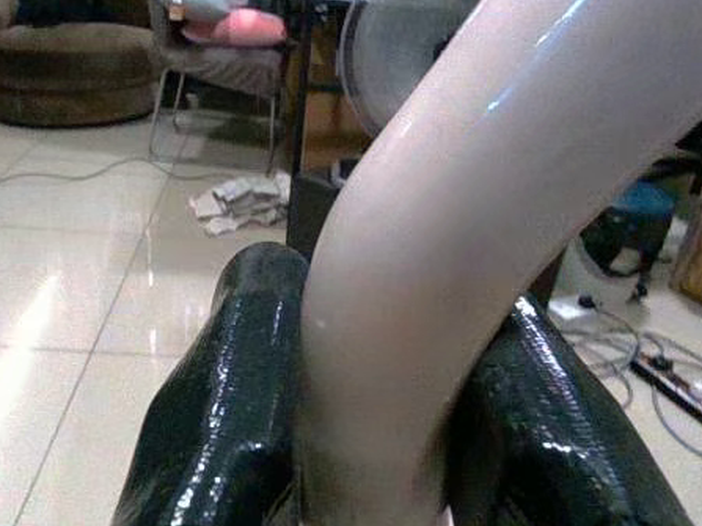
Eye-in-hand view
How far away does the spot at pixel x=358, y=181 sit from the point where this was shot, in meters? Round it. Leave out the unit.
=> 0.07
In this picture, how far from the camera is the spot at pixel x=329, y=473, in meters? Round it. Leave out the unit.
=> 0.07
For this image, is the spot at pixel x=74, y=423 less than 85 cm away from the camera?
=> no
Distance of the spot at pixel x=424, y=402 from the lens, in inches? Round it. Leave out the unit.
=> 3
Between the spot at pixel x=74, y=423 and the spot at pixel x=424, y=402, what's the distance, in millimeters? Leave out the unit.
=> 1149
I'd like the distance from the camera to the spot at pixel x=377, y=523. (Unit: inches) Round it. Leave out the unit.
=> 3
